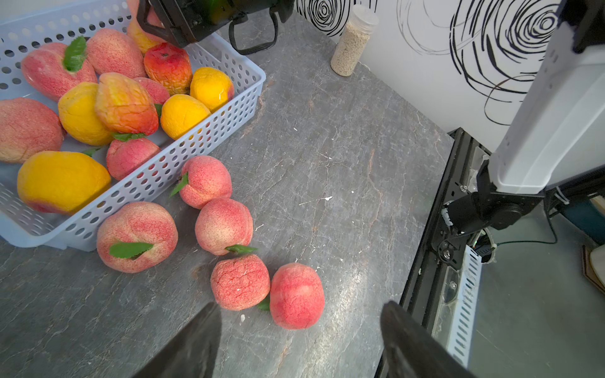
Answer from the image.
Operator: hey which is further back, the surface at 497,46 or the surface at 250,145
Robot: The surface at 497,46.
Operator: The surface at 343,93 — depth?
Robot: 0.526 m.
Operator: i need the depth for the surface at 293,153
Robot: 0.406 m.
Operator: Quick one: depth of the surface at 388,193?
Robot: 0.436 m.
